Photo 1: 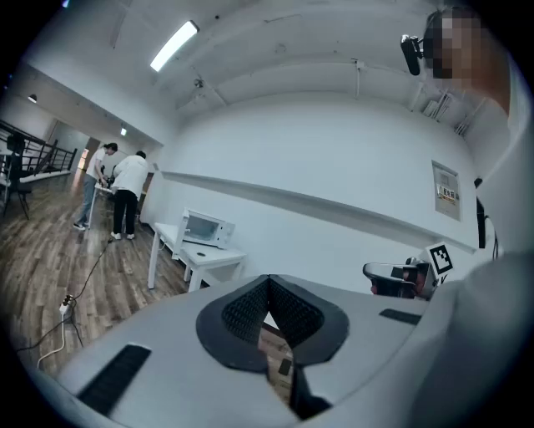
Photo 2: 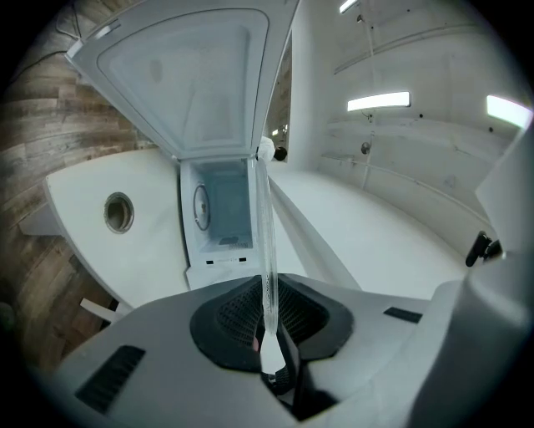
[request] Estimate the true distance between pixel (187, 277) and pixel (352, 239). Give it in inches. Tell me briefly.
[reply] Close to 37.4 inches.
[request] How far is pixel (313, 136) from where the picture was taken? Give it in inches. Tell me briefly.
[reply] It's roughly 108.2 inches from the lens.
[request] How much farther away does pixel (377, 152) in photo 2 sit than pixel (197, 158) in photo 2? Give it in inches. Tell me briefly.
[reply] Pixel (377, 152) in photo 2 is 48.9 inches farther back.
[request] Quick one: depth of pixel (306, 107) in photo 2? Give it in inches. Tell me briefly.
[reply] It's 94.1 inches away.
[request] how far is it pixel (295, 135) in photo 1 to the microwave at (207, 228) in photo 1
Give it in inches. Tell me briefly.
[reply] Just about 51.6 inches.
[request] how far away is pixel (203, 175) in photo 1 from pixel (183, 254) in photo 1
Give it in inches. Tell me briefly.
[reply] About 50.2 inches apart.
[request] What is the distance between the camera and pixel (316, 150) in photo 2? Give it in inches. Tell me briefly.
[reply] 116.0 inches or so.
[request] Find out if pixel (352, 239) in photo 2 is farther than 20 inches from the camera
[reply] Yes.
